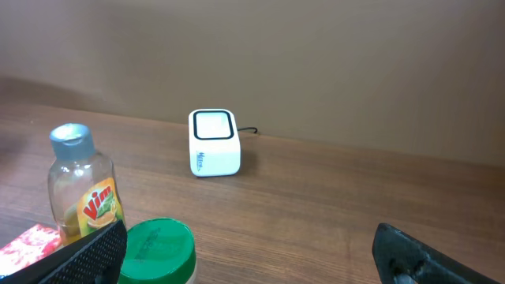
Find x, y, z, in mm, such that the white scanner is at the fingertip point plus (x, y, z) along the camera axes x forward, y left, z up.
(353, 61, 33)
What is the 3D position of the green lid relative to the camera, given as x, y, z in mm with axes x forward, y left, z up?
(203, 71, -94)
